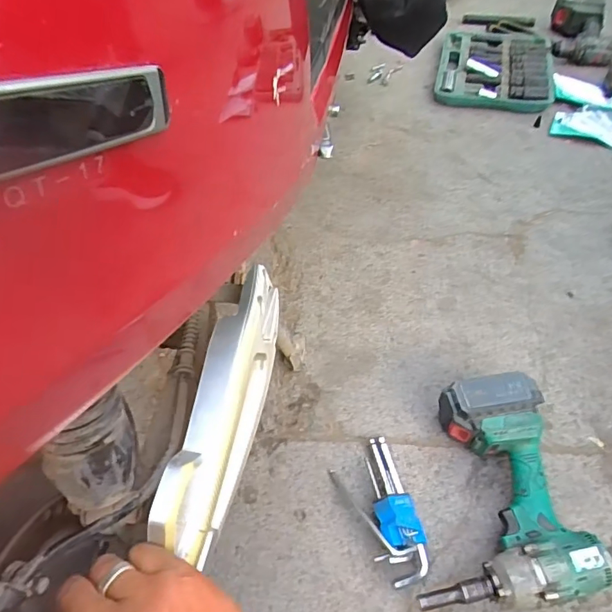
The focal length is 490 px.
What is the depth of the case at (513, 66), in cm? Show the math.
Endpoints: (435, 74), (553, 79)
Physical size ≈ 27.4 cm
Size in the image = √((553 - 435)² + (79 - 74)²) = 118 px
Distance from the camera = focal length × physical size / size in the image = 490 × 27.4 / 118 = 113.8 cm
